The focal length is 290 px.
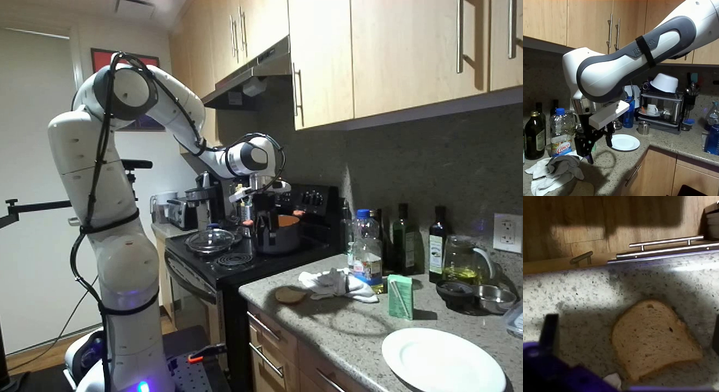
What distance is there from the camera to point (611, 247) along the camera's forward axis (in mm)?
1243

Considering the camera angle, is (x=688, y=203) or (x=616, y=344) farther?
(x=688, y=203)

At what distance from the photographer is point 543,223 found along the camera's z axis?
4.135 ft

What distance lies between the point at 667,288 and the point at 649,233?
2.853 feet

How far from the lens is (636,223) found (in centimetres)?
119.0

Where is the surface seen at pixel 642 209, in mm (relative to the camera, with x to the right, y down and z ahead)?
(80, -335, 1156)

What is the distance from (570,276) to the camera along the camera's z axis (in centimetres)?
36.9

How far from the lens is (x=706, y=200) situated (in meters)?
1.094

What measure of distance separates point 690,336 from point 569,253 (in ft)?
3.324

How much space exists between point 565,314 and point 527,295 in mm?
59

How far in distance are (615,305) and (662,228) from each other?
0.862 metres

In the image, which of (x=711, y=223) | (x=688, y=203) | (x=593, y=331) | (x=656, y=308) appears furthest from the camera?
(x=688, y=203)

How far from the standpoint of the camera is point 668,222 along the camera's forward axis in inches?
45.46

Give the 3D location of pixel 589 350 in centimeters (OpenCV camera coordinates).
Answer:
(-4.3, 7.7, 38.6)

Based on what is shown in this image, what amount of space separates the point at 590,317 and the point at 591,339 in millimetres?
31

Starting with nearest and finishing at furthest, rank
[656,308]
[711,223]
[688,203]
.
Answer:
[656,308] → [711,223] → [688,203]

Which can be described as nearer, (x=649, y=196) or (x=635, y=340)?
(x=635, y=340)

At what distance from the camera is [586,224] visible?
1236 mm

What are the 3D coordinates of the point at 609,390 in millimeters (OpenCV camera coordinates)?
(-4, 29, 88)

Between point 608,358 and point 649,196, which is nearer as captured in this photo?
point 608,358

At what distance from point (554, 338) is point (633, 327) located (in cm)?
23.6

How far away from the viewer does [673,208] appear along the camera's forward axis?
1127 millimetres

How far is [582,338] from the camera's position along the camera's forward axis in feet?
1.258
